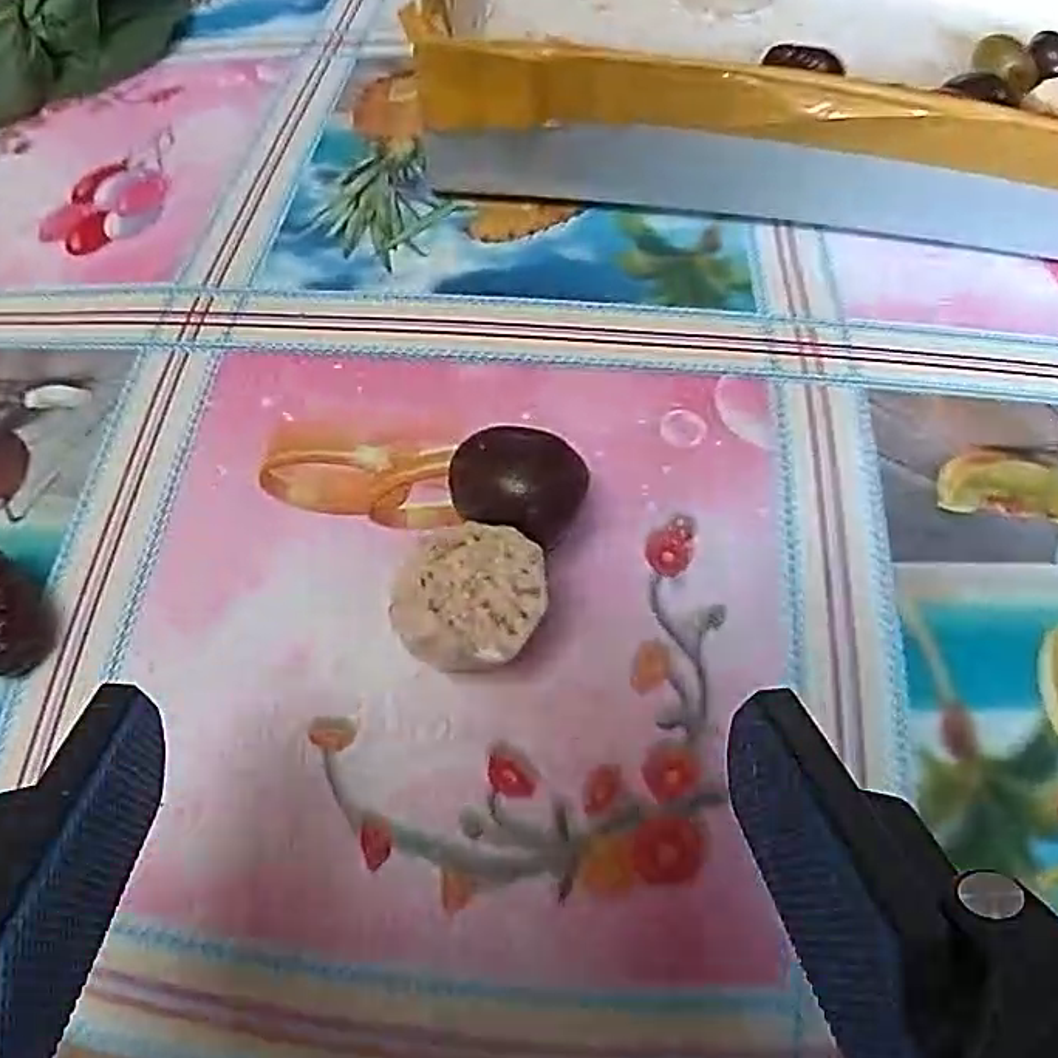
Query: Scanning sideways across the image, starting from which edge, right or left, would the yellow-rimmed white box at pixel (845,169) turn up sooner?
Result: right
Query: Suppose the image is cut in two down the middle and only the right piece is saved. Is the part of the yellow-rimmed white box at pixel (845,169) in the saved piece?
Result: yes
